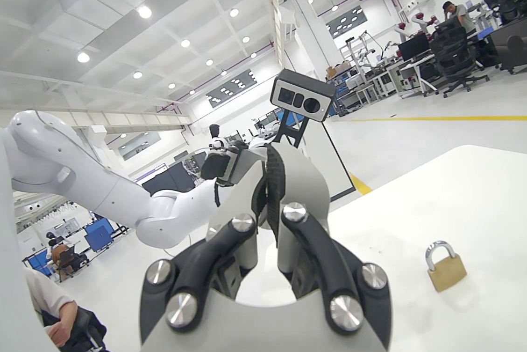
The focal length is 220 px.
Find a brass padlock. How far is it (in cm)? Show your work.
Position in the image: (447, 272)
Endpoints: (428, 271), (459, 256)
Size in pixels = √((459 − 428)² + (271 − 256)²) = 34 px
True size ≈ 4.2 cm
Depth = focal length × true size ÷ size in pixels = 220 × 4.2 ÷ 34 = 27.2 cm
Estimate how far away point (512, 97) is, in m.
2.328
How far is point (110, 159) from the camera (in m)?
5.760
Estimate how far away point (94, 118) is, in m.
5.273
